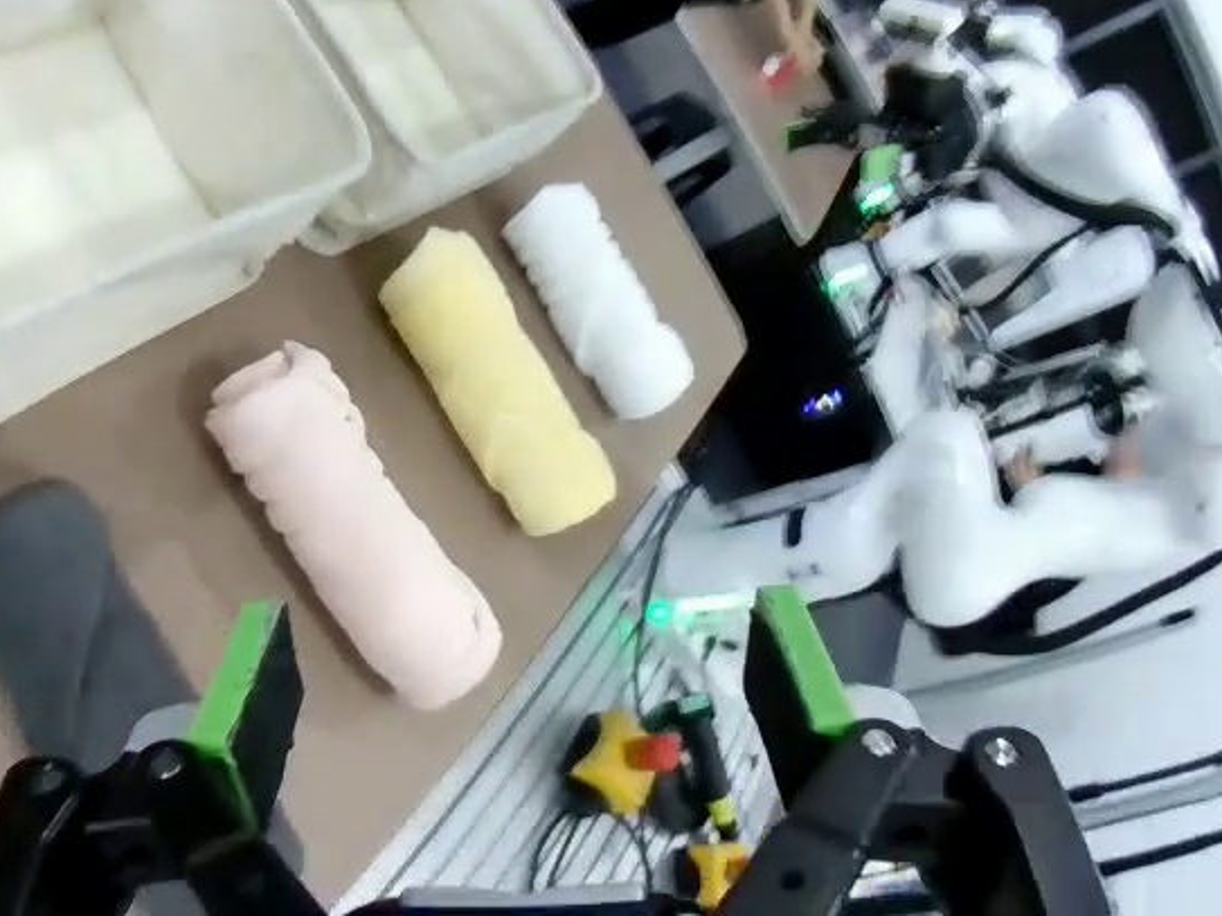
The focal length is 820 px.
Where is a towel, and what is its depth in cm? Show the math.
Pixel: (448, 302)
Edge pixels: (415, 249), (578, 521)
Size in the image = √((578 - 415)² + (521 - 249)²) = 317 px
Physical size ≈ 21.4 cm
Distance = focal length × physical size / size in the image = 820 × 21.4 / 317 = 55.4 cm
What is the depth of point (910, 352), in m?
2.11
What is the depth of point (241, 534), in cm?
43.3
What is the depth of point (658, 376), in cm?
68.6
